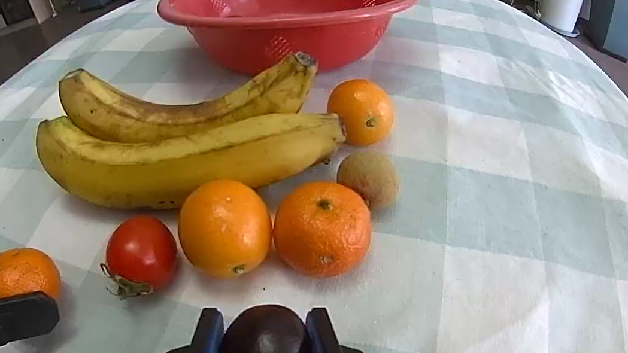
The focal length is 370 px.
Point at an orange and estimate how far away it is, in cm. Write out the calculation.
Location: (322, 222)
Edges: (273, 229), (370, 229)
Span in pixels = 370 - 273 = 97 px
True span ≈ 3.7 cm
Depth = focal length · true span / span in pixels = 370 · 3.7 / 97 = 14.1 cm
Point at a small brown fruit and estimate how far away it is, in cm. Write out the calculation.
Location: (369, 174)
Edges: (347, 156), (396, 197)
Span in pixels = √((396 - 347)² + (197 - 156)²) = 64 px
True span ≈ 2.8 cm
Depth = focal length · true span / span in pixels = 370 · 2.8 / 64 = 16.2 cm
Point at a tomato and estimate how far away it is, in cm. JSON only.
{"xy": [142, 249], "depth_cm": 13.9}
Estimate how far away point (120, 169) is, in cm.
16.0
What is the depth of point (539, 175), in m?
0.165
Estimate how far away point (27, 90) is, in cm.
31.0
